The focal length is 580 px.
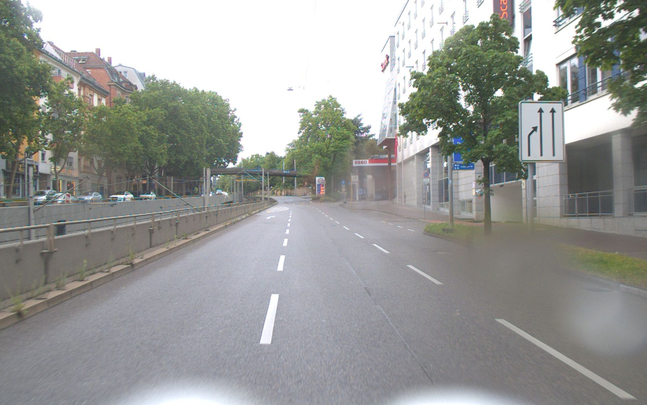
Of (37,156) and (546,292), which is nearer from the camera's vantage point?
(546,292)

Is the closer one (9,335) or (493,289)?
(9,335)

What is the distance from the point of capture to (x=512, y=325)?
22.5ft

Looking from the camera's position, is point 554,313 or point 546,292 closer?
point 554,313

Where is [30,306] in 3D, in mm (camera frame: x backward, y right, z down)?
(-7143, -3610, 1222)

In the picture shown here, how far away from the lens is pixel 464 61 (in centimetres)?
1923

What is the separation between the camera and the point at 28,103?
42655 mm

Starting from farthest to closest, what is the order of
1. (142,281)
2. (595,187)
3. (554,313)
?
(595,187) → (142,281) → (554,313)

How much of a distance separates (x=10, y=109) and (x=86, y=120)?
1008 inches

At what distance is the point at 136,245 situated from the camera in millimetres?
14088

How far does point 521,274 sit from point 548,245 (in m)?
5.48

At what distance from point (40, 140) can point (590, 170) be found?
56951 millimetres

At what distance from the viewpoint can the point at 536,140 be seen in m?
15.7

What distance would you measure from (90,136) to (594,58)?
74.4m

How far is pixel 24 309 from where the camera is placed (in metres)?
6.97

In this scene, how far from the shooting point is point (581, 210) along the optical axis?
27.8 meters

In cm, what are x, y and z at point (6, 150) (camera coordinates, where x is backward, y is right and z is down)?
(-5228, -2870, -450)

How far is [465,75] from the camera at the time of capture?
1965cm

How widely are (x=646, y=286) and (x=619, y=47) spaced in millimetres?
4217

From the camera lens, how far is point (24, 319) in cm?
694

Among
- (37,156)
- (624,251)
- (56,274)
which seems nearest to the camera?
(56,274)

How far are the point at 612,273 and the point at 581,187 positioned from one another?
60.6 ft

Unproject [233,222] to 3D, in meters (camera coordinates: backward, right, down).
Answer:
(-30.83, -4.84, 1.02)
